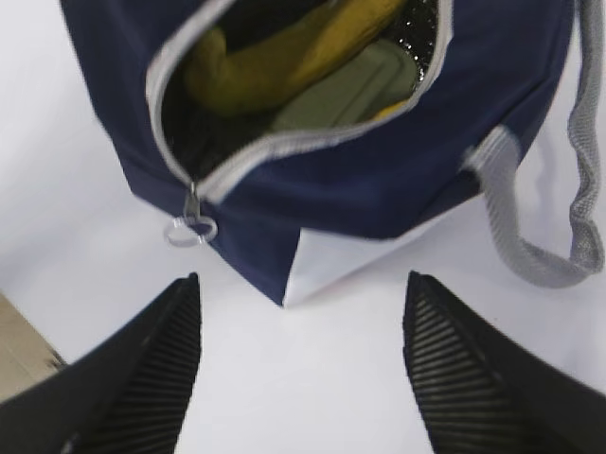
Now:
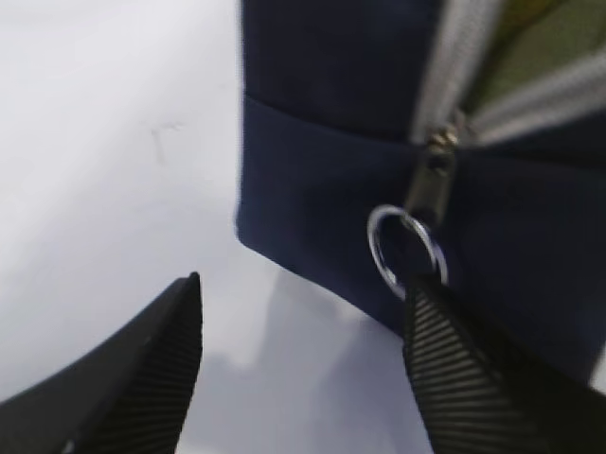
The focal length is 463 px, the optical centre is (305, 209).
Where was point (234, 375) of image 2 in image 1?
[126, 266]
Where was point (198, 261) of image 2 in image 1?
[113, 195]
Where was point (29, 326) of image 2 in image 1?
[4, 222]
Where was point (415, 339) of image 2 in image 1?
on the gripper
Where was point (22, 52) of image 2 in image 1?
out of view
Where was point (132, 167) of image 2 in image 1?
[74, 119]
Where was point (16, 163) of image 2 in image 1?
out of view
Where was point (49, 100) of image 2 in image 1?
[13, 48]
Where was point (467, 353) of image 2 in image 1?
on the gripper
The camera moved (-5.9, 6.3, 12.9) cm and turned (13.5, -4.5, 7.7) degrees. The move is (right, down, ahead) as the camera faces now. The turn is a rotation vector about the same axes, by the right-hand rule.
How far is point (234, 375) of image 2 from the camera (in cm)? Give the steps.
Match in image 1: (126, 266)
Lens distortion: small
Corrected for the turn = (126, 266) rotated by (-13.5, 4.5, -7.7) degrees = (174, 401)
Disparity in x = 174 - 234 = -60 px
Pixels from centre = 174 - 305 = -131 px
Depth = (focal length * move right - pixels from centre * move ahead) / disparity = (463 * (-5.9) - (-131) * 12.9) / (-60) = (-2731.7 - (-1689.9)) / (-60) = -1041.8 / (-60) = 17.4 cm
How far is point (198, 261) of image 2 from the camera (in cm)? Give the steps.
Match in image 1: (113, 195)
Lens distortion: small
Corrected for the turn = (113, 195) rotated by (-13.5, 4.5, -7.7) degrees = (157, 328)
Disparity in y = 328 - 261 = 67 px
Pixels from centre = 328 - 209 = 119 px
Depth = (focal length * move down - pixels from centre * move ahead) / disparity = (463 * 6.3 - 119 * 12.9) / 67 = (2916.9 - 1535.1) / 67 = 1381.8 / 67 = 20.6 cm
